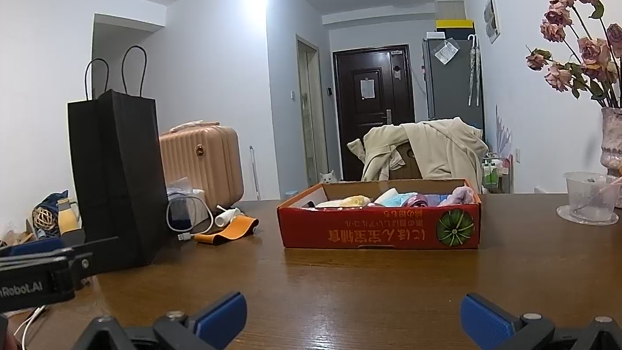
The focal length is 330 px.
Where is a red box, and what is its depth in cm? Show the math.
Position in the image: (402, 228)
Edge pixels: (277, 214), (480, 214)
Size in pixels = 480 - 277 = 203 px
True size ≈ 32.2 cm
Distance = focal length * true size / size in pixels = 330 * 32.2 / 203 = 52.3 cm
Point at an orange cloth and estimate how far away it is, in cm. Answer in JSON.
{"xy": [242, 226], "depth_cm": 65.1}
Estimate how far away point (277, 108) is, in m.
3.045
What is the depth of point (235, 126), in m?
3.004
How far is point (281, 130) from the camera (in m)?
3.155
